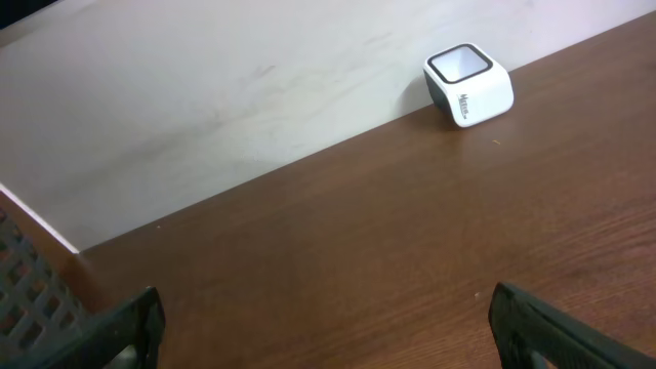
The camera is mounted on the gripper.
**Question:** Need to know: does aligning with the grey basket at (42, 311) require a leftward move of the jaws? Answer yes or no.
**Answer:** yes

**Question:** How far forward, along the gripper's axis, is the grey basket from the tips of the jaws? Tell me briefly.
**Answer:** Estimated 0.157 meters.

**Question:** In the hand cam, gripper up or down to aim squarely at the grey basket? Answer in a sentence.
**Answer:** The gripper should go down.

